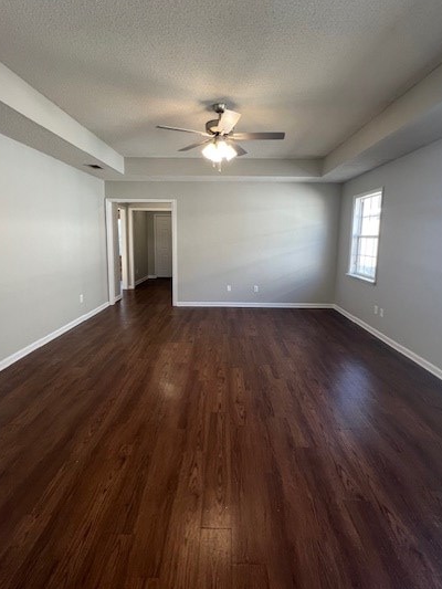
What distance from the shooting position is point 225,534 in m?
1.43

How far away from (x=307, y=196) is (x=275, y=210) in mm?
656

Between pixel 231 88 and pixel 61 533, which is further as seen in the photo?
pixel 231 88

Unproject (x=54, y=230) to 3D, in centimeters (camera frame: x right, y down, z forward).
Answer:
(-226, -88, 382)

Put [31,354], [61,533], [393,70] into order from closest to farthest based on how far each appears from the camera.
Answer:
1. [61,533]
2. [393,70]
3. [31,354]

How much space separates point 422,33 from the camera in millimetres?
1705

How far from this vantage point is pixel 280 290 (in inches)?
222

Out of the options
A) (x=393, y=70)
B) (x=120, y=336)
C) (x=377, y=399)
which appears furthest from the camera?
(x=120, y=336)

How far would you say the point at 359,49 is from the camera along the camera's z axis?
1.87 meters

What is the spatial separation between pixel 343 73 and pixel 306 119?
94 cm

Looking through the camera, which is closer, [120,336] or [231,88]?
[231,88]

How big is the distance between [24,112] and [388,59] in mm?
2955

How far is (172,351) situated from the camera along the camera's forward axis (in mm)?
3527

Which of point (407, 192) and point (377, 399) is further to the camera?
point (407, 192)

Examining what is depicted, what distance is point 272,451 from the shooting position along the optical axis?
77.5 inches

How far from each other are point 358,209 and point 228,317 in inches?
113

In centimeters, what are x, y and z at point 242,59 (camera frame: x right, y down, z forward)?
(16, -174, 198)

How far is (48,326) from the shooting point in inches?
150

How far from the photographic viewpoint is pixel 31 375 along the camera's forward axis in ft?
9.63

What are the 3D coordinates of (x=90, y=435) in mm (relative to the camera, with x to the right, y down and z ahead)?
(-917, 978, 2086)

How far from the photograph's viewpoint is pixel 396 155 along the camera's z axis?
3.41 m

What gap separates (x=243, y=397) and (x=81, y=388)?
1494mm

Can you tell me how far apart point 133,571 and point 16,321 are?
2835 mm
